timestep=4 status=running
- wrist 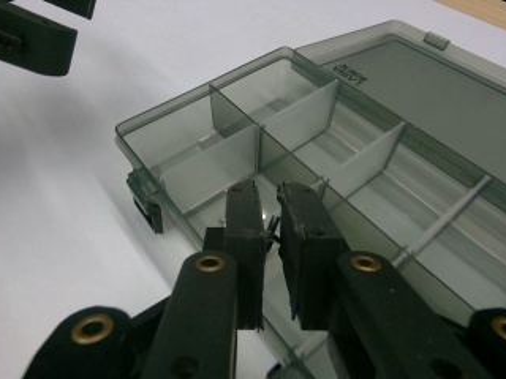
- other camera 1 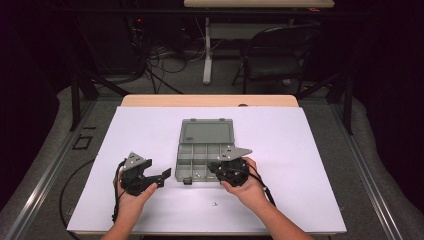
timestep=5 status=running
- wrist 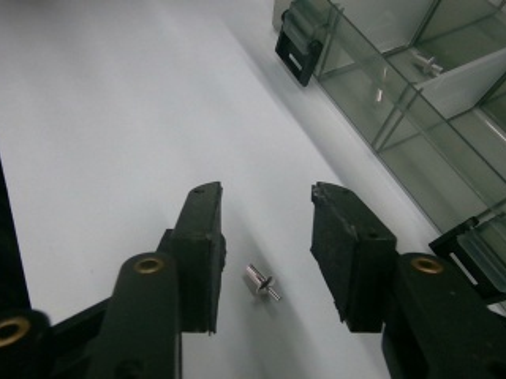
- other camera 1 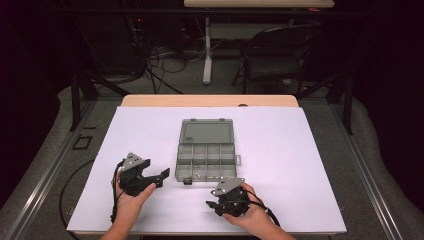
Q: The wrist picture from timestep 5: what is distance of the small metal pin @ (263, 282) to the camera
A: approx. 12.7 centimetres
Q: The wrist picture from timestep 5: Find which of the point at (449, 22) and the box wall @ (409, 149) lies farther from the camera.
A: the point at (449, 22)
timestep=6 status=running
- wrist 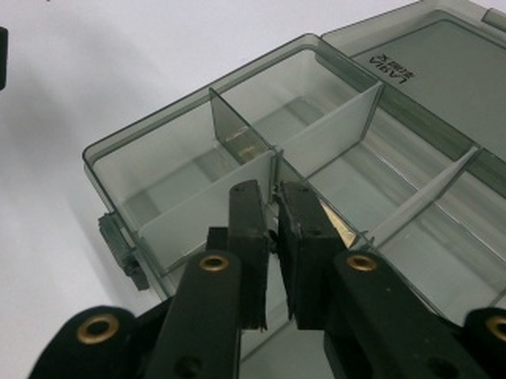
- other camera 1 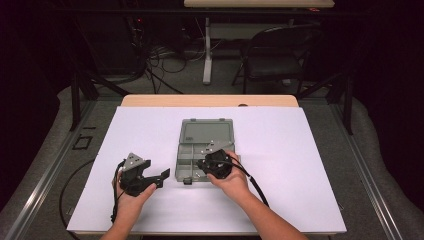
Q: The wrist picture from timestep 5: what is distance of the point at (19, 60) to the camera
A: approx. 17.8 centimetres
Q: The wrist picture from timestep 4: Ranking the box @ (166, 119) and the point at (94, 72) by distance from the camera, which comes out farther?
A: the point at (94, 72)
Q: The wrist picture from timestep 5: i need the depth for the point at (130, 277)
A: approx. 6.5 centimetres
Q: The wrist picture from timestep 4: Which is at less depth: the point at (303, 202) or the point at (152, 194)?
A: the point at (303, 202)
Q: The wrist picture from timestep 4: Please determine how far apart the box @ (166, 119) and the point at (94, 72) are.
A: approx. 13.1 centimetres
